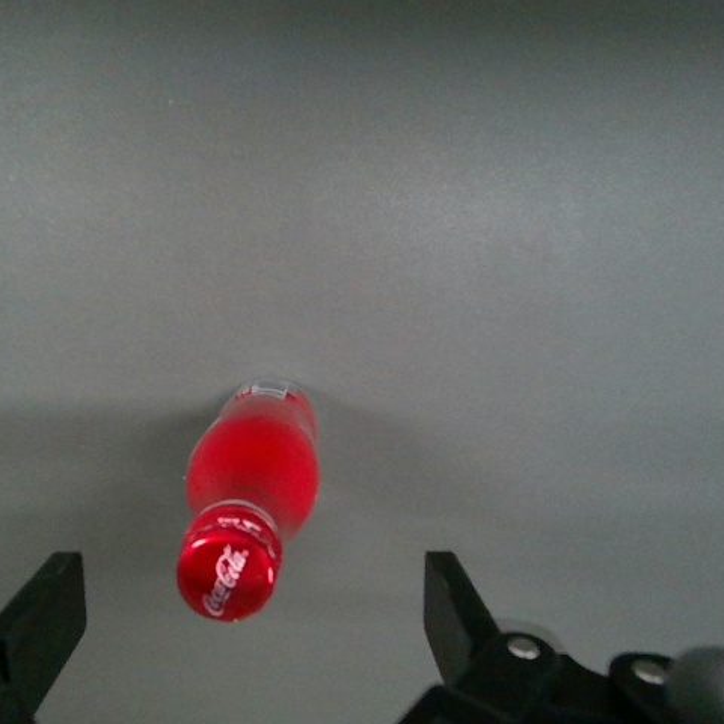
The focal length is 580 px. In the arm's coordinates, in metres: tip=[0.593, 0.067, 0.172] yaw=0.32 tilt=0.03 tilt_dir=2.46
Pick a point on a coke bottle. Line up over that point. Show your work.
Coke bottle: pixel (249, 500)
Spot straight below the gripper: (248, 562)
Error right in the image ≈ -0.002 m
Error up in the image ≈ 0.011 m
Image right, in the arm's axes = (cos(yaw), sin(yaw)) = (cos(0.32), sin(0.32)) = (0.949, 0.315)
Image up, in the arm's axes = (-sin(yaw), cos(yaw)) = (-0.315, 0.949)
Move = error right · image right + error up · image up = -0.002 · (0.949, 0.315) + 0.011 · (-0.315, 0.949) = (-0.005, 0.010) m
Target = tip + move = (0.593, 0.067) + (-0.005, 0.010) = (0.588, 0.077) m
Length of the move = √((-0.005)² + 0.010²) = 0.011 m
Lined up to begin with (within 0.02 m)? 0.011 < 0.02, so yes
